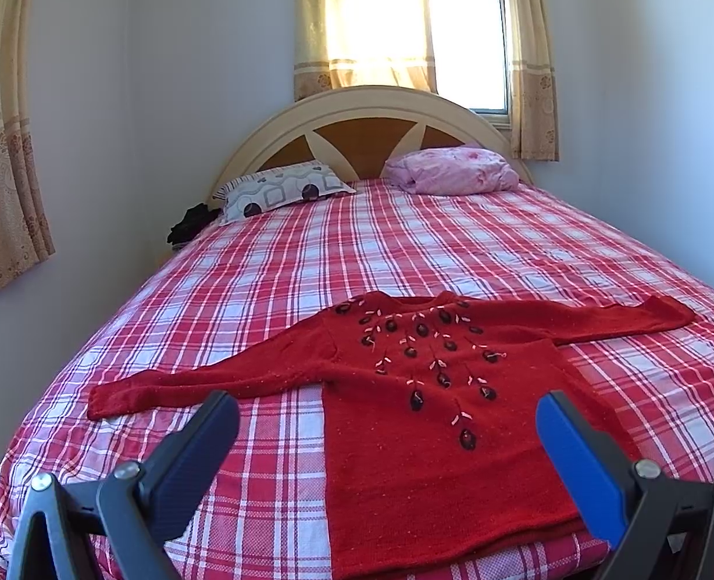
Operator: Tell me how far it is between the spot at (225, 132) and the spot at (432, 552). [m] Just the number.
Robot: 2.13
Operator: depth from camera for the spot at (225, 132)
[m] Just the number.
Robot: 1.83
Operator: Distance of the spot at (607, 95) from camera < 2.7 metres?
Robot: yep
Operator: the depth at the spot at (368, 349) in m? Just the number.
Robot: 0.55
Operator: Let me know how far beyond the spot at (432, 552) the spot at (381, 232) sits along the viewing direction. [m] Just the number.
Robot: 0.86
Operator: How far is the spot at (263, 3) from me, looking through this camera in m? Just the number.
Robot: 1.50
Operator: What's the depth of the spot at (624, 115) in this frame in m? Just the number.
Robot: 1.46
Operator: Quick check: how far is the spot at (381, 232) from the spot at (263, 3) in m? Just the number.
Robot: 1.64
